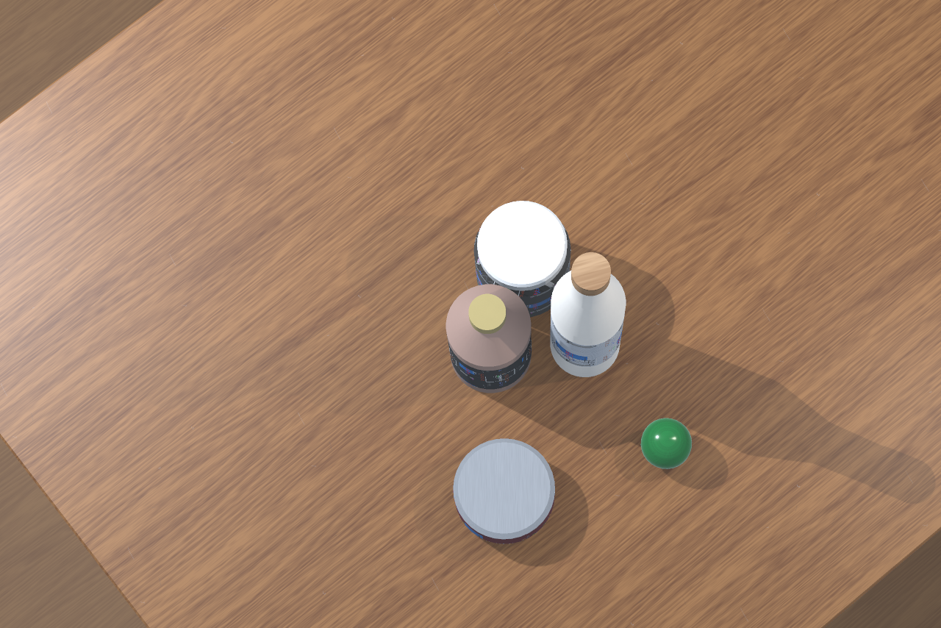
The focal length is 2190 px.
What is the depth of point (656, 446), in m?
1.82
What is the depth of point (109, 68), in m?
1.96
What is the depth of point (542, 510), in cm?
181.7
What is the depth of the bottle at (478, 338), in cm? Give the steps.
Physical size ≈ 6.8 cm
Edge pixels: (448, 338), (531, 338)
Apparent size = 531 − 448 = 83 px
Distance = focal length × physical size ÷ apparent size = 2190 × 6.8 ÷ 83 = 179.4 cm
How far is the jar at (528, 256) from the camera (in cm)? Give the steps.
Physical size ≈ 7.8 cm
Edge pixels: (481, 227), (561, 276)
Apparent size = √((561 − 481)² + (276 − 227)²) = 94 px
Distance = focal length × physical size ÷ apparent size = 2190 × 7.8 ÷ 94 = 181.7 cm
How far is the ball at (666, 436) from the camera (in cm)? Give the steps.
Physical size ≈ 4.2 cm
Edge pixels: (666, 418), (666, 468)
Apparent size = 468 − 418 = 50 px
Distance = focal length × physical size ÷ apparent size = 2190 × 4.2 ÷ 50 = 184.0 cm
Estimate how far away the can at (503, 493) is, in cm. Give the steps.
Physical size ≈ 8.8 cm
Edge pixels: (503, 438), (503, 543)
Apparent size = 543 − 438 = 105 px
Distance = focal length × physical size ÷ apparent size = 2190 × 8.8 ÷ 105 = 183.5 cm
